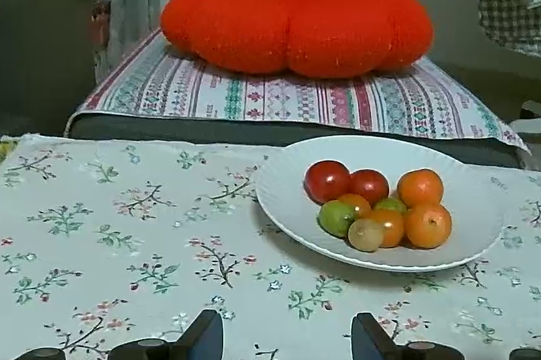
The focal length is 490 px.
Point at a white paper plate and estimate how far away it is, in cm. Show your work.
Position in the image: (464, 196)
Endpoints: (255, 181), (502, 226)
Apparent size = √((502 - 255)² + (226 - 181)²) = 251 px
Actual size ≈ 20.3 cm
Distance = focal length × actual size / apparent size = 490 × 20.3 / 251 = 39.6 cm
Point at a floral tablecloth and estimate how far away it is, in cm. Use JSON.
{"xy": [118, 248], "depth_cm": 36.4}
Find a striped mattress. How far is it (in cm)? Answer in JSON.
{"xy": [287, 102], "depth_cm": 53.3}
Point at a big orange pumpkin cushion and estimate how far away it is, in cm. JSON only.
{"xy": [293, 24], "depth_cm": 50.5}
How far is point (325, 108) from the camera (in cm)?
53.2
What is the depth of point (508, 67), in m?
1.862
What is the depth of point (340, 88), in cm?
55.6
